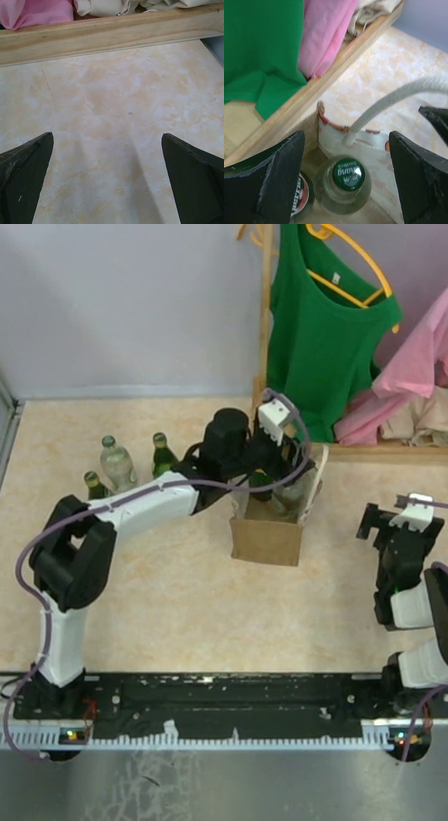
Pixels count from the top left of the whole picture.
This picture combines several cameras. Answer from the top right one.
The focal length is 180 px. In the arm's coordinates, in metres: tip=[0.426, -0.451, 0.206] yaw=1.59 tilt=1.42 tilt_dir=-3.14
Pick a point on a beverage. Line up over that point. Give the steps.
Beverage: at (346, 184)
Spot straight below the gripper: (342, 179)
Offset right in the image ≈ -0.001 m
Offset up in the image ≈ -0.036 m
Image right, in the arm's axes = (cos(yaw), sin(yaw)) = (cos(1.59), sin(1.59)) = (-0.019, 1.000)
Image up, in the arm's axes = (-sin(yaw), cos(yaw)) = (-1.000, -0.019)
Move = offset right * image right + offset up * image up = -0.001 * (-0.019, 1.000) + (-0.036) * (-1.000, -0.019) = (0.036, 0.000) m
Goal = tip + move = (0.426, -0.451) + (0.036, 0.000) = (0.462, -0.451) m
Distance to move = sqrt(0.036^2 + 0.000^2) = 0.036 m
Lined up already (within 0.02 m)? 0.036 >= 0.02, so no
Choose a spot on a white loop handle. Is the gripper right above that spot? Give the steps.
White loop handle: at (413, 91)
Spot straight below the gripper: (342, 179)
Offset right in the image ≈ 0.039 m
Offset up in the image ≈ 0.008 m
Image right, in the arm's axes = (cos(yaw), sin(yaw)) = (cos(1.59), sin(1.59)) = (-0.019, 1.000)
Image up, in the arm's axes = (-sin(yaw), cos(yaw)) = (-1.000, -0.019)
Move = offset right * image right + offset up * image up = 0.039 * (-0.019, 1.000) + 0.008 * (-1.000, -0.019) = (-0.009, 0.039) m
Goal = tip + move = (0.426, -0.451) + (-0.009, 0.039) = (0.417, -0.412) m
Distance to move = sqrt((-0.009)^2 + 0.039^2) = 0.040 m
Lined up (within 0.02 m)? 0.040 >= 0.02, so no
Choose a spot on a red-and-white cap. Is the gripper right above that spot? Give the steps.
Red-and-white cap: at (300, 198)
Spot straight below the gripper: (342, 179)
Offset right in the image ≈ -0.043 m
Offset up in the image ≈ -0.041 m
Image right, in the arm's axes = (cos(yaw), sin(yaw)) = (cos(1.59), sin(1.59)) = (-0.019, 1.000)
Image up, in the arm's axes = (-sin(yaw), cos(yaw)) = (-1.000, -0.019)
Move = offset right * image right + offset up * image up = -0.043 * (-0.019, 1.000) + (-0.041) * (-1.000, -0.019) = (0.042, -0.042) m
Goal = tip + move = (0.426, -0.451) + (0.042, -0.042) = (0.468, -0.493) m
Distance to move = sqrt(0.042^2 + (-0.042)^2) = 0.059 m
Lined up (within 0.02 m)? 0.059 >= 0.02, so no
